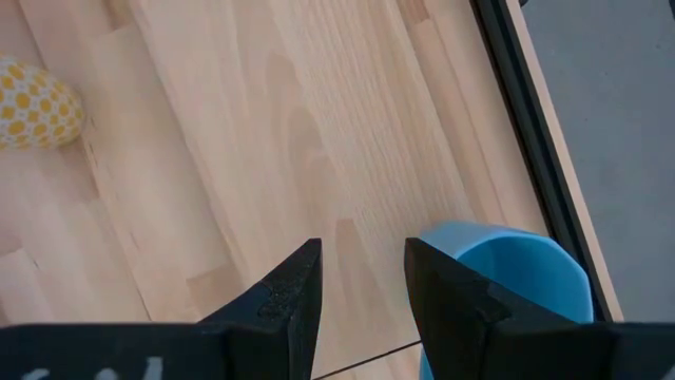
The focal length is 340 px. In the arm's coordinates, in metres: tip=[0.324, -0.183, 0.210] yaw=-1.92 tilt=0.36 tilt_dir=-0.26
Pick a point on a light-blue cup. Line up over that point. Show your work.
Light-blue cup: pixel (514, 257)
Where the gripper would land: (354, 214)
Offset right in the image ≈ 0.108 m
Offset up in the image ≈ -0.025 m
Image right, in the arm's axes = (cos(yaw), sin(yaw)) = (cos(-1.92), sin(-1.92)) = (-0.342, -0.940)
Image up, in the arm's axes = (-sin(yaw), cos(yaw)) = (0.940, -0.342)
Move = offset right * image right + offset up * image up = 0.108 * (-0.342, -0.940) + (-0.025) * (0.940, -0.342) = (-0.060, -0.093) m
Goal = tip + move = (0.324, -0.183) + (-0.060, -0.093) = (0.264, -0.276) m
Distance to move = sqrt((-0.060)^2 + (-0.093)^2) = 0.111 m
Lined up already (within 0.02 m)? 0.111 >= 0.02, so no
